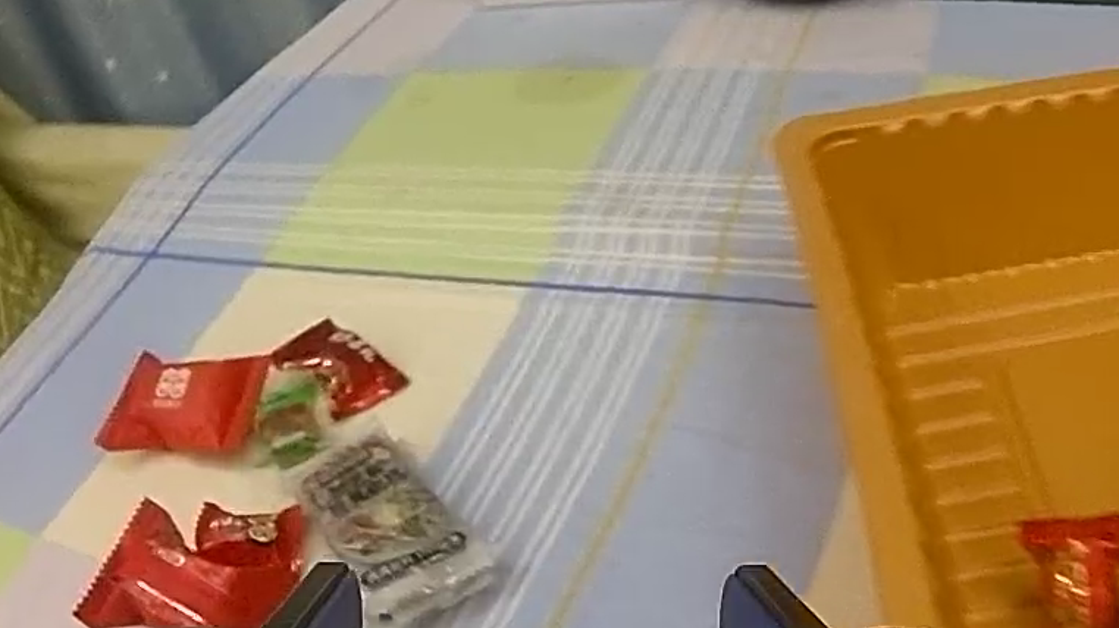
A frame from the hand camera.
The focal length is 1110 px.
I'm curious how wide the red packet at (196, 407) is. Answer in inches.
1.4 inches
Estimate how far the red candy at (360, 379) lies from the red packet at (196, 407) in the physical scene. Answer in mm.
67 millimetres
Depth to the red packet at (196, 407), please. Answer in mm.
419 millimetres
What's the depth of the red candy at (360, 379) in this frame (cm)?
42.9 centimetres
